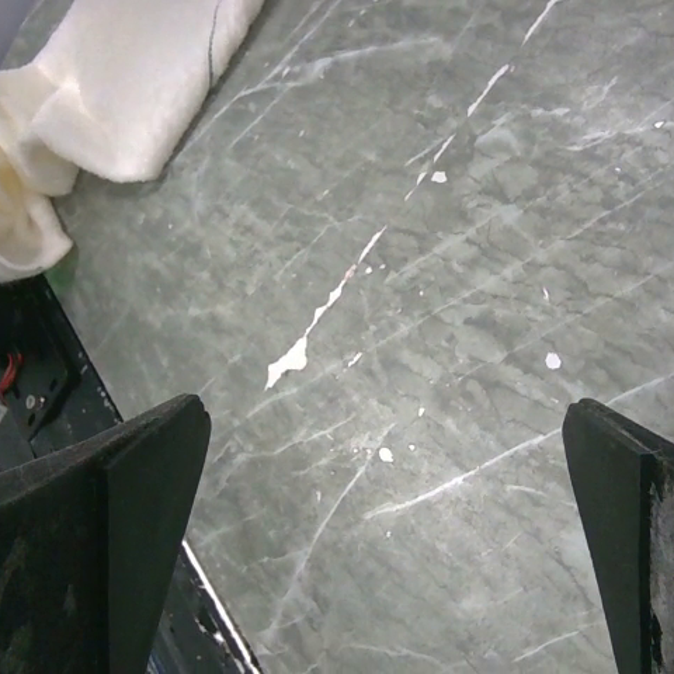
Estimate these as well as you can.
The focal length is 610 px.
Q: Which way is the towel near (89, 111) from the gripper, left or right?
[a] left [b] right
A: [a]
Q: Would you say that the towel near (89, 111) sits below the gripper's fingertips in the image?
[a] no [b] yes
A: [a]
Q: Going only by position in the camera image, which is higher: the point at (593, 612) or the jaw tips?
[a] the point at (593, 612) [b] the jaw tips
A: [b]
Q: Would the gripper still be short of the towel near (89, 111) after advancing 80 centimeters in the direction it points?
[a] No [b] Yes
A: [a]
